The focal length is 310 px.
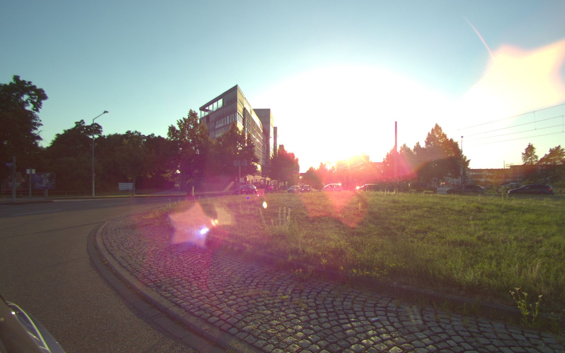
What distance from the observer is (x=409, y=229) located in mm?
7559

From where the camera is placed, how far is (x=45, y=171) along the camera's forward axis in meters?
46.3

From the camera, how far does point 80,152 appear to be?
60.0 metres

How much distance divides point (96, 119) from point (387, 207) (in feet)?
125

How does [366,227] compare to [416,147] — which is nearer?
[366,227]

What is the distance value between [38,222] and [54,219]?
97 cm

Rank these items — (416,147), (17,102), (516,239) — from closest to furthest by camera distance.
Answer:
1. (516,239)
2. (17,102)
3. (416,147)

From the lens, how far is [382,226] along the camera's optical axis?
7.95 meters

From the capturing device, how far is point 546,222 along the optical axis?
8.07 metres

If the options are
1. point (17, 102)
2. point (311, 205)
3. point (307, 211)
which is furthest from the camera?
point (17, 102)

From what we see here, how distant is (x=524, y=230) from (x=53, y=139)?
7484 centimetres

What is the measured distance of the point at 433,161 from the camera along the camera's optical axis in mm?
67383

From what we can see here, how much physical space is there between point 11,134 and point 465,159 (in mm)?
79155

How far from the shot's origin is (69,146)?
5976 cm

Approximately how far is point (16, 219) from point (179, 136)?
3731 centimetres

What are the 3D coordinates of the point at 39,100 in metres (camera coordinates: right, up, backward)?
(-33.23, 10.12, -41.24)

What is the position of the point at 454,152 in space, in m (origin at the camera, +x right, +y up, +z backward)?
(36.72, 5.08, -65.67)

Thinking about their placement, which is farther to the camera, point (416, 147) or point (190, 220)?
point (416, 147)

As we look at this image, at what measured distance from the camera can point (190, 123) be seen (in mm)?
50836

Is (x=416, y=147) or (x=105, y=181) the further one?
(x=416, y=147)

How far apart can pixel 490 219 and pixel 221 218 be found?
8.36 metres

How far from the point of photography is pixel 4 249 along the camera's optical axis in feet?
22.5

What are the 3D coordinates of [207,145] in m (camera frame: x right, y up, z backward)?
(-11.76, 4.74, -47.65)
